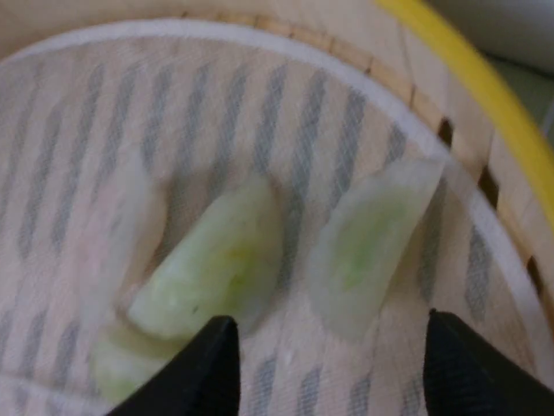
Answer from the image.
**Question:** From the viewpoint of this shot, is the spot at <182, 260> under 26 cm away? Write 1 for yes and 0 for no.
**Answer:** 1

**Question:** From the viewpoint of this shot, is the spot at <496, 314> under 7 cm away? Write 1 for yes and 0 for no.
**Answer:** 0

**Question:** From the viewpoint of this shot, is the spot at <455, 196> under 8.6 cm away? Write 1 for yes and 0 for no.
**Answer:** 0

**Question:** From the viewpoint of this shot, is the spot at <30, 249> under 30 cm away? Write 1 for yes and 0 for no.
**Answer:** 1

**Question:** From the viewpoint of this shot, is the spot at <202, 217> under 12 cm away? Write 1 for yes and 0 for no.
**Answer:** 0

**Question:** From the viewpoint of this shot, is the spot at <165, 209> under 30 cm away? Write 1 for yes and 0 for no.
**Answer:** 1

